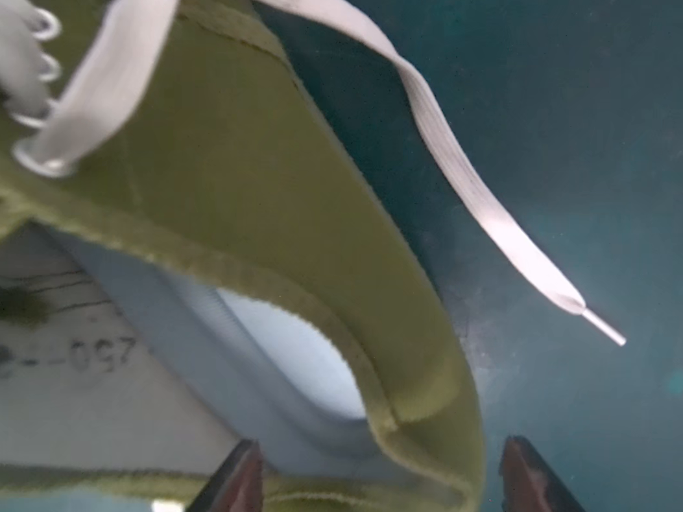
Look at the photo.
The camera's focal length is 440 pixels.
I'd like the distance from the camera to the point at (597, 215).

16.5 cm

I'd like the distance from the camera to the point at (552, 259).

16.9 cm

I'd like the distance from the camera to the point at (630, 98).

15.4 cm

I'd like the distance from the camera to the point at (606, 212).

16.5 cm

I'd like the distance from the camera to the point at (384, 103).

15.6 cm

I'd like the distance from the camera to the point at (581, 485).

19.4 cm

Distance from camera to the point at (599, 137): does it exceed 40 cm? Reply YES or NO.

NO

